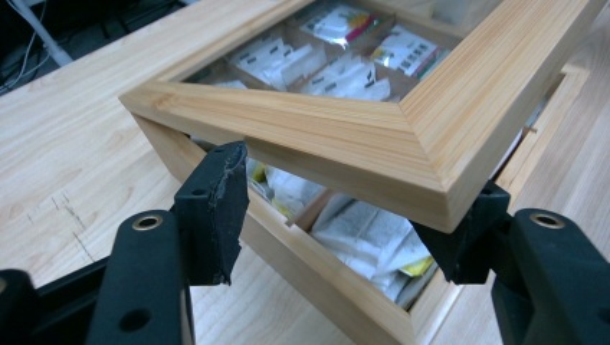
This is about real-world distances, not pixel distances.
The distance from the spot at (338, 332) to the spot at (137, 293) is 0.17 m.
The distance between the camera and the spot at (489, 327) comes out to 0.19 m.
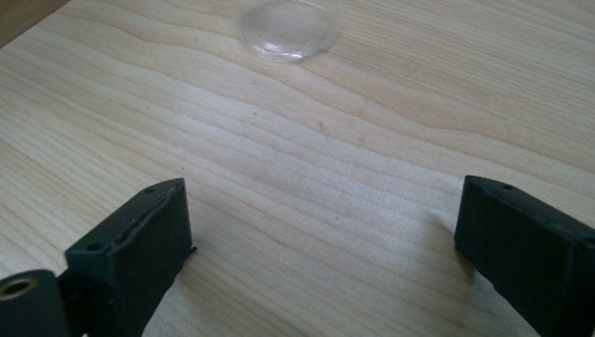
The distance from the spot at (413, 62) to the spot at (323, 128) is 0.06 m.
The distance between the camera and the spot at (84, 21) comes out to 0.15 m.
